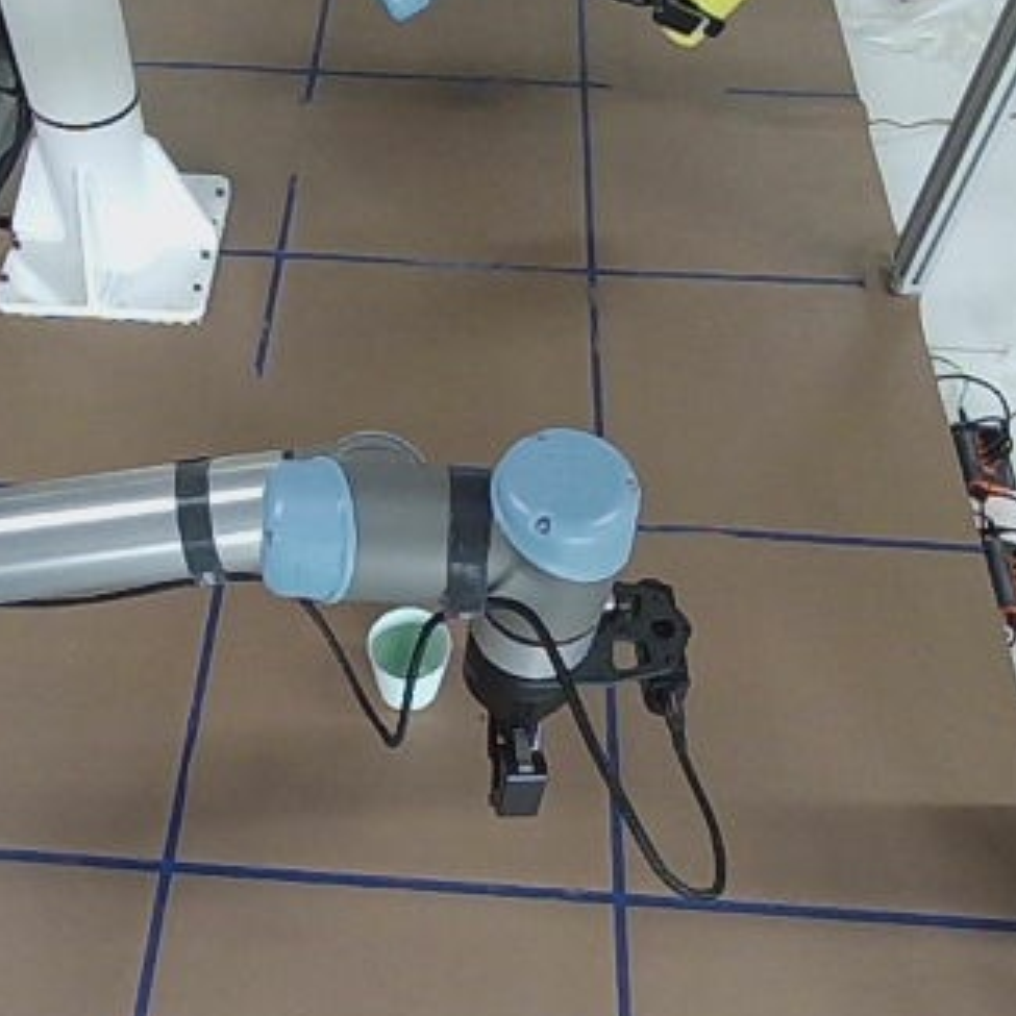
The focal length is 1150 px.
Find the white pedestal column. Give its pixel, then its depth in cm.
(101, 220), 136.9 cm
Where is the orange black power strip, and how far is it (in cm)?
(1008, 536), 129.5 cm
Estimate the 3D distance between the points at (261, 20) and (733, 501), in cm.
108.7
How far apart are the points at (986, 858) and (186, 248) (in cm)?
111.0
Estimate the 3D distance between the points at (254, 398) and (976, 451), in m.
0.863
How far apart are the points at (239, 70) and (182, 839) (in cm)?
117.7
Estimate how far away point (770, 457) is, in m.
1.292
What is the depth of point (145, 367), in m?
1.364
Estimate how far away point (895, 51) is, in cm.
192.7
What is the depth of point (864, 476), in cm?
127.4
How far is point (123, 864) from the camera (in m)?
1.021
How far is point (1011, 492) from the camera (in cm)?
138.0
